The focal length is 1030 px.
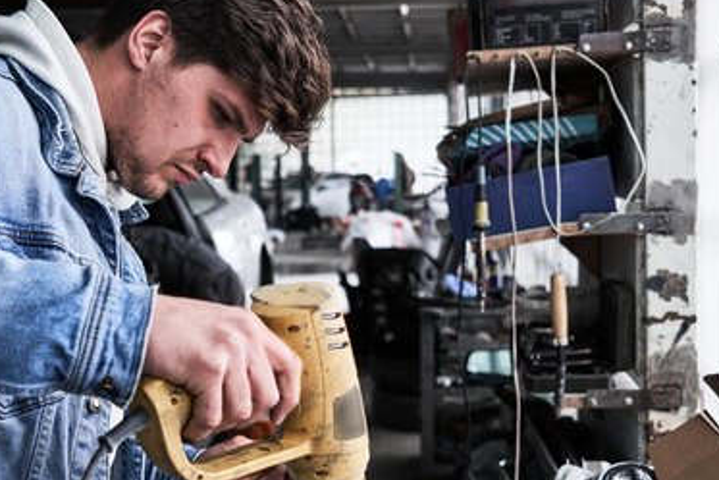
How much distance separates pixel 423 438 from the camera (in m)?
4.76

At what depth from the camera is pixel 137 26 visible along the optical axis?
50.9 inches

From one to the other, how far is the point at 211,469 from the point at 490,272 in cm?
376

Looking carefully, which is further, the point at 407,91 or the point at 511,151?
the point at 407,91

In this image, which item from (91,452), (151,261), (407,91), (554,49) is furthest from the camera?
(407,91)

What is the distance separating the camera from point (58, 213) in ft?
3.88

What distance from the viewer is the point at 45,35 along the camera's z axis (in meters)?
1.26

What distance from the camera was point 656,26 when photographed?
8.32ft

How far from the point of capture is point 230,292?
4.21 meters

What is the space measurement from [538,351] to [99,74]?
1.87 m

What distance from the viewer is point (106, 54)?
1.32 meters

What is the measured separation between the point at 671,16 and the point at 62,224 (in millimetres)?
1815

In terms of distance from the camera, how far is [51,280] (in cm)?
92

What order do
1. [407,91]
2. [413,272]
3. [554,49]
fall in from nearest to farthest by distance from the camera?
[554,49], [413,272], [407,91]

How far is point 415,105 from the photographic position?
2370 centimetres

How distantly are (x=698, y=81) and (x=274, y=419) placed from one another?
195cm

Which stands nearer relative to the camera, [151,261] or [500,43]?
[500,43]

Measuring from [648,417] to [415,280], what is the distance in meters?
3.27

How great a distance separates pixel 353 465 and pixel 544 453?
1.90 meters

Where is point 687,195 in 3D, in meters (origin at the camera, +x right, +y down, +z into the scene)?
(0.80, -0.11, 2.60)

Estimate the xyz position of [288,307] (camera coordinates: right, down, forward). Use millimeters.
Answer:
(-79, 75, 1134)

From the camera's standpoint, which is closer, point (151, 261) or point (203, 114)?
point (203, 114)

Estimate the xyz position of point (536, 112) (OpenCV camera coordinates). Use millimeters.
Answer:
(471, -339, 2820)
